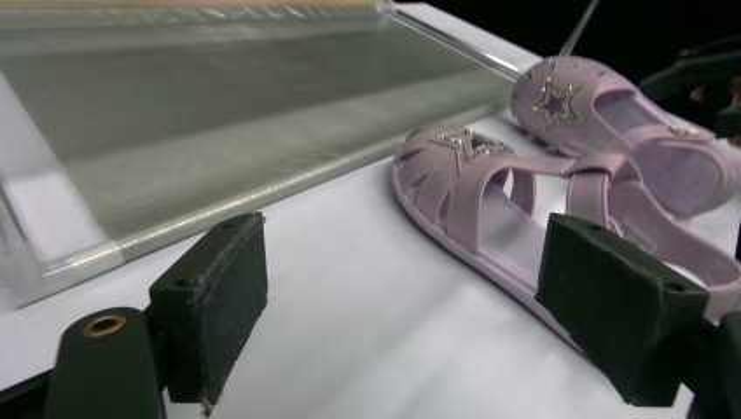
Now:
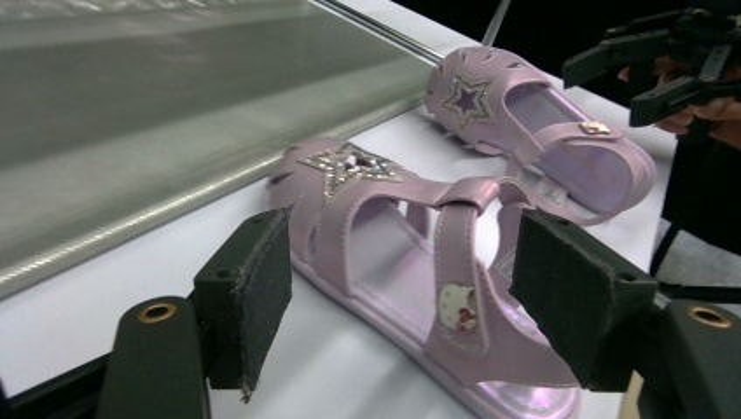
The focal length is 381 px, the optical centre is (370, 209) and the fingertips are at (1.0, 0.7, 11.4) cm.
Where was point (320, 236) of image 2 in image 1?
[453, 201]
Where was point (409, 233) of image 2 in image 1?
[515, 210]
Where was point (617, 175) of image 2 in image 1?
[702, 177]
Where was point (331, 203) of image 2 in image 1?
[464, 173]
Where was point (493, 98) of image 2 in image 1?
[582, 102]
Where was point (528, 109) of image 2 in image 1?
[612, 115]
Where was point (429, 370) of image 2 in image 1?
[546, 321]
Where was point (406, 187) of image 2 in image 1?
[532, 162]
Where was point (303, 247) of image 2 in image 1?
[434, 210]
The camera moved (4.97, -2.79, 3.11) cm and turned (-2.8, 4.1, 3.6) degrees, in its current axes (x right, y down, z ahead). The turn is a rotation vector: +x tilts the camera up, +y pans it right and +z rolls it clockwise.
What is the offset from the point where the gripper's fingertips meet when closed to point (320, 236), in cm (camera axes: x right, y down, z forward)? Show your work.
Match in image 1: (453, 201)
Lens distortion: small
Without the rotation = (453, 201) rotated by (2.8, -4.1, -3.6) degrees = (424, 178)
Parallax in x = 424 − 320 = 104 px
Pixels from centre = 424 − 370 = 54 px
Depth = (focal length × move right − pixels from centre × move ahead) ÷ parallax = (381 × 4.97 − 54 × 3.11) ÷ 104 = (1893.57 − 167.94) ÷ 104 = 1725.63 ÷ 104 = 16.6 cm
Right of the camera = (x − centre x) × depth ÷ focal length = (320 − 370) × 16.6 ÷ 381 = -2.2 cm
Down from the camera = (y − centre y) × depth ÷ focal length = (236 − 209) × 16.6 ÷ 381 = 1.2 cm
Offset = (right, down, depth) − fingertips = (-2.2, 1.2, 16.6) − (1.0, 0.7, 11.4) = (-3.2, 0.5, 5.2) cm
Is that point where the fingertips would close? no
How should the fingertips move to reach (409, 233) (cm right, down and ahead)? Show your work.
Match in image 1: (515, 210)
Lens distortion: small
Without the rotation = (515, 210) rotated by (2.8, -4.1, -3.6) degrees = (484, 184)
Parallax in x = 484 − 409 = 75 px
Pixels from centre = 484 − 370 = 114 px
Depth = (focal length × move right − pixels from centre × move ahead) ÷ parallax = (381 × 4.97 − 114 × 3.11) ÷ 75 = (1893.57 − 354.54) ÷ 75 = 1539.03 ÷ 75 = 20.5 cm
Right of the camera = (x − centre x) × depth ÷ focal length = (409 − 370) × 20.5 ÷ 381 = 2.1 cm
Down from the camera = (y − centre y) × depth ÷ focal length = (233 − 209) × 20.5 ÷ 381 = 1.3 cm
Offset = (right, down, depth) − fingertips = (2.1, 1.3, 20.5) − (1.0, 0.7, 11.4) = (1.1, 0.6, 9.1) cm
Is that point where the fingertips would close? no
